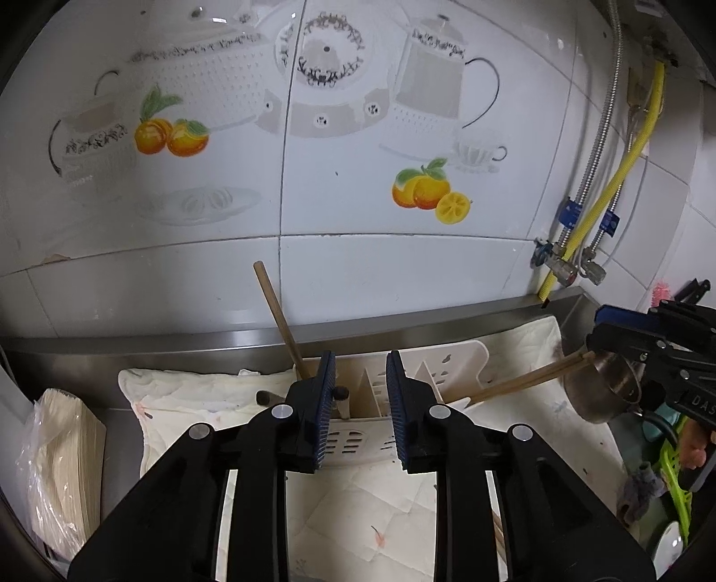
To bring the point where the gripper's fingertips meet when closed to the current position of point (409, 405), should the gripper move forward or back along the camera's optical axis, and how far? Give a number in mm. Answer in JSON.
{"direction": "back", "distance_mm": 49}

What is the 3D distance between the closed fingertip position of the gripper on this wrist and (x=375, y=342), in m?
0.194

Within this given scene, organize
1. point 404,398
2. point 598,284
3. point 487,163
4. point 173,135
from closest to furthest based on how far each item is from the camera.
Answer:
point 404,398
point 173,135
point 487,163
point 598,284

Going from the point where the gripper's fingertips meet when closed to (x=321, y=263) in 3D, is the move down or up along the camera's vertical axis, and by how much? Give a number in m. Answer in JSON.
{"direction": "up", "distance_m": 0.060}

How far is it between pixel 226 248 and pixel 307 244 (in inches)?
2.96

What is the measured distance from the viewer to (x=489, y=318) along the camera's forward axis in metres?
0.386

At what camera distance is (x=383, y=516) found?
22.8 centimetres

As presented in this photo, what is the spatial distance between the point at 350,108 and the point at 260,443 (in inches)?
8.68

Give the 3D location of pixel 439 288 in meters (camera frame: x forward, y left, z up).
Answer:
(0.343, -0.100, 0.001)

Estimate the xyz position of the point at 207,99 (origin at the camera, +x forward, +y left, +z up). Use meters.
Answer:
(0.142, 0.111, 0.138)

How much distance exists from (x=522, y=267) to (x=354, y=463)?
1.210 feet

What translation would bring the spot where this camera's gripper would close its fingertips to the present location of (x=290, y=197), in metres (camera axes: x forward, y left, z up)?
(0.084, 0.058, 0.111)

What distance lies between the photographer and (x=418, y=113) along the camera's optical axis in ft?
0.653

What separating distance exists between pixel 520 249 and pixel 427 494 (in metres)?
0.354

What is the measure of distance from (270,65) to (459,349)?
0.312 meters

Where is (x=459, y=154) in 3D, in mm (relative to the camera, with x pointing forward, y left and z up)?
(236, -97, 132)

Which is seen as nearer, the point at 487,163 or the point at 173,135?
the point at 173,135

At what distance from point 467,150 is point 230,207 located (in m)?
0.226

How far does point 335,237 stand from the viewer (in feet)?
0.830

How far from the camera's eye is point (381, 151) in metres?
0.214

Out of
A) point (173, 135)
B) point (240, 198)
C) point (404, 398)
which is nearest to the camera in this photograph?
point (404, 398)

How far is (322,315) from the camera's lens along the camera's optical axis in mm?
307

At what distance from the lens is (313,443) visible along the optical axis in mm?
71

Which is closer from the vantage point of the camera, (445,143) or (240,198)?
(240,198)

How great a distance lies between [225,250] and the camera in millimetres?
223

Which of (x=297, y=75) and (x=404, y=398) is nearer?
(x=404, y=398)

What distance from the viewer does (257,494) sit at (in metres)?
0.047
